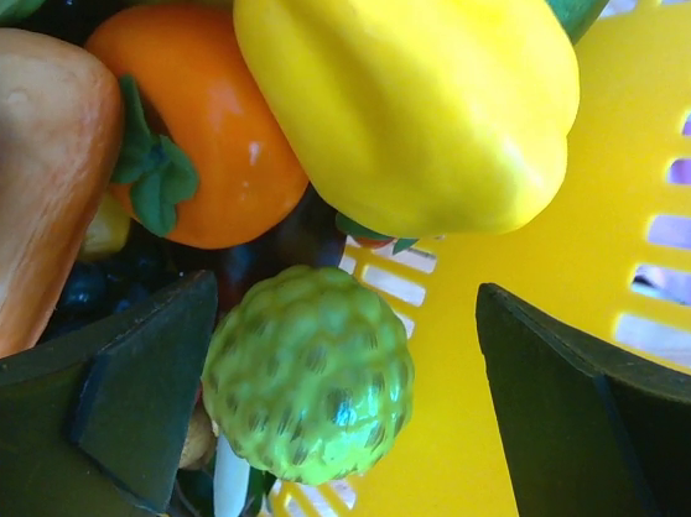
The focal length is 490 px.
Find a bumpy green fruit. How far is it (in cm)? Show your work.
Pixel: (308, 374)
Edges: (239, 455), (385, 301)
Size in pixels = √((385 - 239)² + (455 - 301)²) = 212 px
Physical size ≈ 7.0 cm
Depth = focal length × physical size / size in pixels = 490 × 7.0 / 212 = 16.2 cm
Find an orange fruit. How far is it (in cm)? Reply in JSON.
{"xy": [209, 123], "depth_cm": 13.1}
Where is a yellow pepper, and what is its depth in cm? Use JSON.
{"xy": [414, 73], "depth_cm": 9.9}
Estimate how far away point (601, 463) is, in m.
0.07
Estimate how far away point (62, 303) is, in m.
0.16
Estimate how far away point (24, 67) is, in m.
0.12
